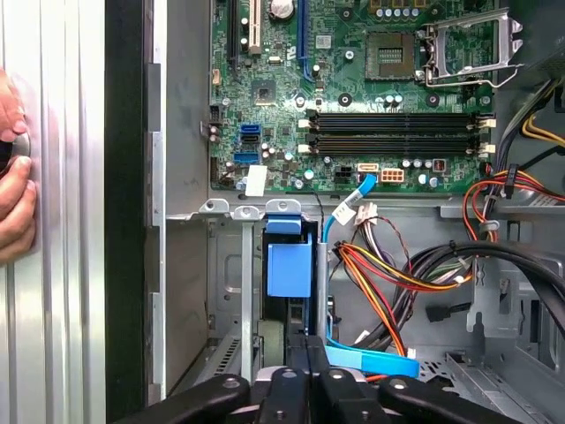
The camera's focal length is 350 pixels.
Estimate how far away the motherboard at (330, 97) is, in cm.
30.2
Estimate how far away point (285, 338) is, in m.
0.18
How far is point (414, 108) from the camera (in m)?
0.30
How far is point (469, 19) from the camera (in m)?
0.28
